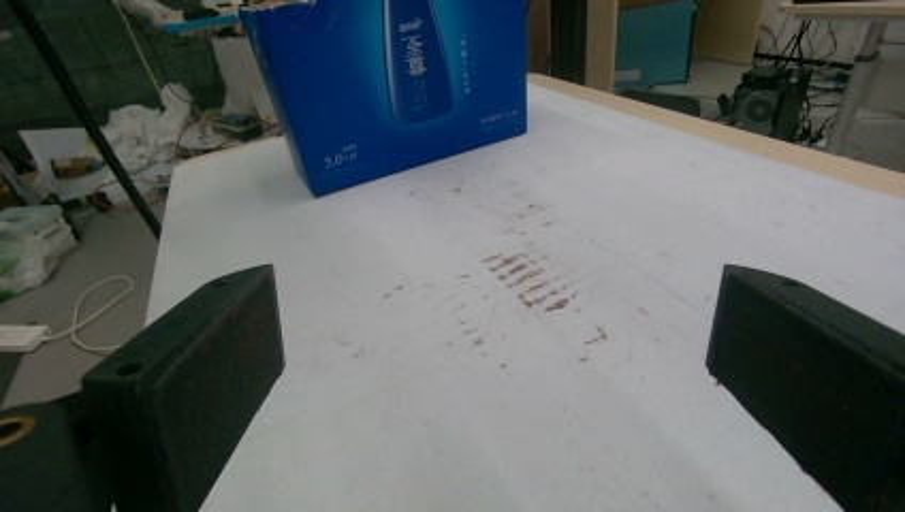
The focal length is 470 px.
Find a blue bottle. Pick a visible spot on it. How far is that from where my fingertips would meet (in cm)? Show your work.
Where the fingertips would meet: at (488, 282), depth ≈ 11.2 cm
Blue bottle: at (419, 86), depth ≈ 43.7 cm
Ahead = object depth − fingertip depth = 43.7 − 11.2 = 32.5 cm
Right of the fingertips ≈ -4.0 cm
Down from the fingertips ≈ -16.6 cm
Total distance = √(ahead² + right² + down²) = √(32.5² + (-4.0)² + (-16.6)²) = 36.7 cm
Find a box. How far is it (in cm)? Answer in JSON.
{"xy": [393, 73], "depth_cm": 42.2}
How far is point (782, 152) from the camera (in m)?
0.422
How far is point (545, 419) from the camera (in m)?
0.213
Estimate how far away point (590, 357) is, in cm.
24.0
